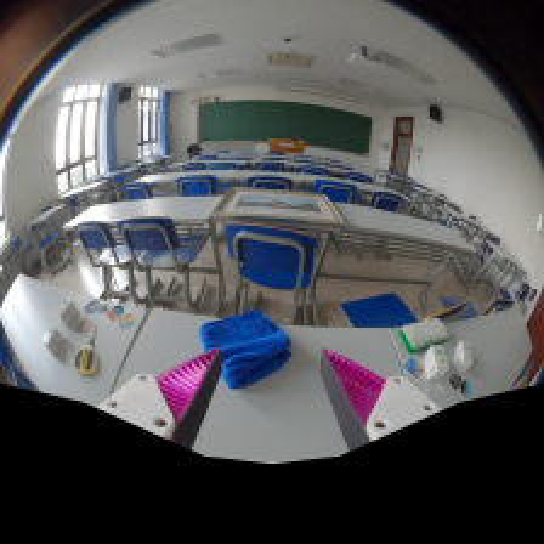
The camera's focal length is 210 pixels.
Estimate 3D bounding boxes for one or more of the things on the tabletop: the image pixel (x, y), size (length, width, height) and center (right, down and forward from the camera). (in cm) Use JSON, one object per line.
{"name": "blue towel", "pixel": [253, 348], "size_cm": [15.2, 14.4, 5.0], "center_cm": [-5.2, 14.2, 39.5]}

